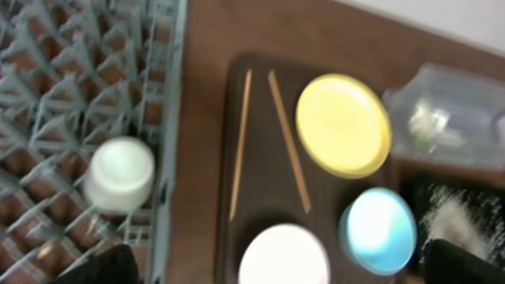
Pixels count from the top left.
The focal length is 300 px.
If the camera turned away from the yellow plate at (343, 121) by mistake, from which edge of the view would the yellow plate at (343, 121) leave, right or left?
Answer:
Right.
If a pan meant to centre the yellow plate at (343, 121) went the wrong way, which edge of the view would the yellow plate at (343, 121) drift toward, right or left?
Answer:
Right.
